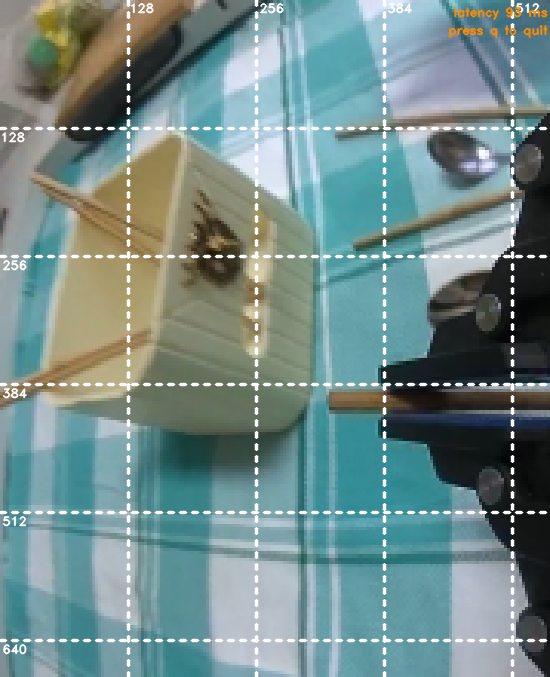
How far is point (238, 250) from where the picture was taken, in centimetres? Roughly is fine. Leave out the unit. 26
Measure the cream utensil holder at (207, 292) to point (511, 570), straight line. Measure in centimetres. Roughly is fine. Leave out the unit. 20
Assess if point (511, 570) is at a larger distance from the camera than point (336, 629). No.
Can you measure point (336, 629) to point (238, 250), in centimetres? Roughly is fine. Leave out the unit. 22
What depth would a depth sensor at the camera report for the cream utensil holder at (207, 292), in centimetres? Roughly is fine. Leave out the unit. 24
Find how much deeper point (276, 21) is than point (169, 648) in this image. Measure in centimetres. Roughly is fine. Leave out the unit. 16
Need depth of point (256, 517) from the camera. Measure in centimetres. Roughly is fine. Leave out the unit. 30
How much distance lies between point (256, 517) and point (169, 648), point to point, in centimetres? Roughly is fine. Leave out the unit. 14
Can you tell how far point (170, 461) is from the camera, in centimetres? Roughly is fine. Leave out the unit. 36
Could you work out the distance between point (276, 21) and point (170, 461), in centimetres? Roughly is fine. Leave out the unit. 48
